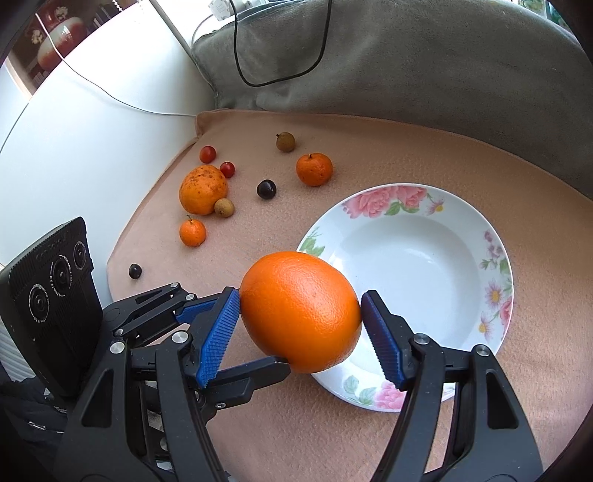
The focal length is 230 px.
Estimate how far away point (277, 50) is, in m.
0.232
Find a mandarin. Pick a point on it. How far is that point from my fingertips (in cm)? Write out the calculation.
Where the fingertips would meet: pixel (299, 297), depth ≈ 12.9 cm
Mandarin: pixel (314, 169), depth ≈ 23.7 cm
Forward = object depth − fingertip depth = 23.7 − 12.9 = 10.8 cm
Right of the fingertips ≈ 1.6 cm
Down from the fingertips ≈ -10.5 cm
Distance = √(forward² + right² + down²) = √(10.8² + 1.6² + (-10.5)²) = 15.1 cm
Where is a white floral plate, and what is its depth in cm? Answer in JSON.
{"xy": [419, 244], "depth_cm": 17.6}
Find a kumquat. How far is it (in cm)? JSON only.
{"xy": [192, 233], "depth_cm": 26.9}
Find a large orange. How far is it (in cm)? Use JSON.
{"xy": [300, 311], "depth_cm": 9.9}
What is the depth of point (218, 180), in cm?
29.2
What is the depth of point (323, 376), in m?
0.134
